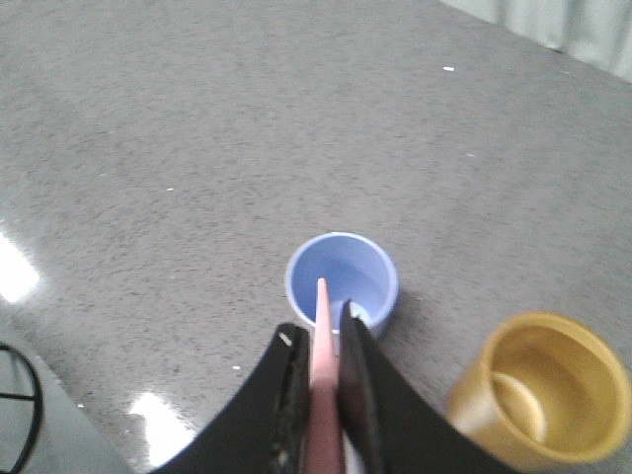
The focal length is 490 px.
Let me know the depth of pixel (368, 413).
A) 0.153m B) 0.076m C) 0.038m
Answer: B)
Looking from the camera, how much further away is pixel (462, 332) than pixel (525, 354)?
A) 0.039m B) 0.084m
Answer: B)
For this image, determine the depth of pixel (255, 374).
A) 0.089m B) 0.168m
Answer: A)
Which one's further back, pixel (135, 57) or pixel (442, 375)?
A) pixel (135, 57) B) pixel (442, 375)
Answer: A)
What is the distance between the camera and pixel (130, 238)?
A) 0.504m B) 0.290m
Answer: A)
